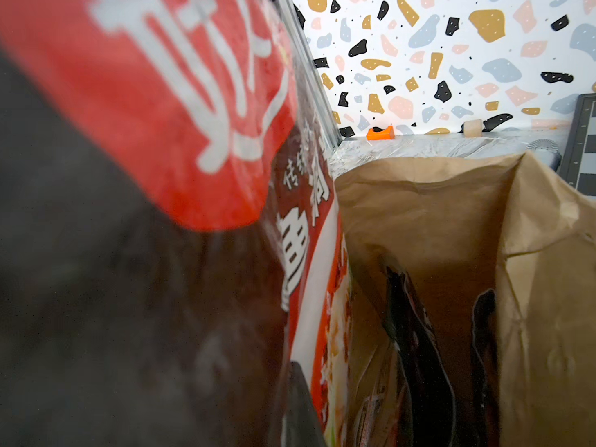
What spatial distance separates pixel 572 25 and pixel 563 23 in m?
0.013

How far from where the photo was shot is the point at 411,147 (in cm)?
64.4

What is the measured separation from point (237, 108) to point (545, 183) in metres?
0.165

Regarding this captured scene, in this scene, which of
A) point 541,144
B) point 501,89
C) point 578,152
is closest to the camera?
point 578,152

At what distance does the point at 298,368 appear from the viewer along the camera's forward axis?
0.293 feet

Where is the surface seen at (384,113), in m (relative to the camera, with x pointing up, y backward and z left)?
(0.254, -0.692, -0.211)

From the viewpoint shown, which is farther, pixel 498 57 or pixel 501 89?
pixel 501 89

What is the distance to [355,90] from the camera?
27.07 inches

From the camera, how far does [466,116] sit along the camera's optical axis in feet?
1.973

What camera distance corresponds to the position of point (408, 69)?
592mm

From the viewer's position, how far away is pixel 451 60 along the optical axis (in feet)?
1.780

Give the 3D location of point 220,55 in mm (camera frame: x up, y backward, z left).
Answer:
(37, -64, 19)

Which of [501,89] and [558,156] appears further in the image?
[501,89]

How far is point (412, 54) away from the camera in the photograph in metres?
0.568

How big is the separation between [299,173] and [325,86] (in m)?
0.696

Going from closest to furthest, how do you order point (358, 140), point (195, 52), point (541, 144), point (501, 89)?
point (195, 52)
point (541, 144)
point (501, 89)
point (358, 140)

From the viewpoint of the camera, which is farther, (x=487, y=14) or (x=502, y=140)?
(x=502, y=140)

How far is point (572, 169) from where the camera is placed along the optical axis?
1.339 ft

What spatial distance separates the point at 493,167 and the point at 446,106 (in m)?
0.530

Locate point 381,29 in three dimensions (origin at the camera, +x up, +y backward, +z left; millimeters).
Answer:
(364, -561, -166)

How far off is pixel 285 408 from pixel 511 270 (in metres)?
0.132

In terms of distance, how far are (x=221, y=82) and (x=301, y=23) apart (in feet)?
2.282

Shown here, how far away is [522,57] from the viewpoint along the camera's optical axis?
1.598 ft
